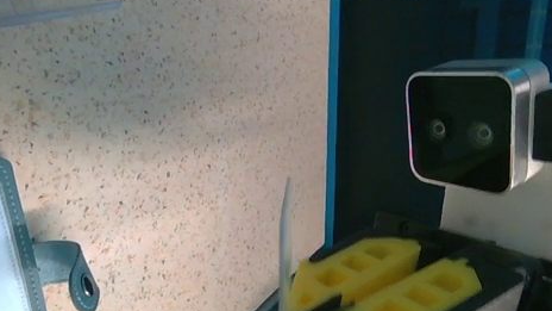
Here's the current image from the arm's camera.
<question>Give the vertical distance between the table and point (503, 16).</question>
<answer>It's 197mm up.</answer>
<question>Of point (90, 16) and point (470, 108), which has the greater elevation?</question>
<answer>Point (470, 108) is higher.</answer>
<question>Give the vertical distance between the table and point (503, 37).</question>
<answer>Its height is 200mm.</answer>
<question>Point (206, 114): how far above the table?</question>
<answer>Its height is 0mm.</answer>
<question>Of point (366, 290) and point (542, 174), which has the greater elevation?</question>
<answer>It's point (542, 174).</answer>
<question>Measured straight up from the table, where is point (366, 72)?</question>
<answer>Its height is 33mm.</answer>
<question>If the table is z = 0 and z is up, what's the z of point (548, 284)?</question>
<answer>Its height is 211mm.</answer>
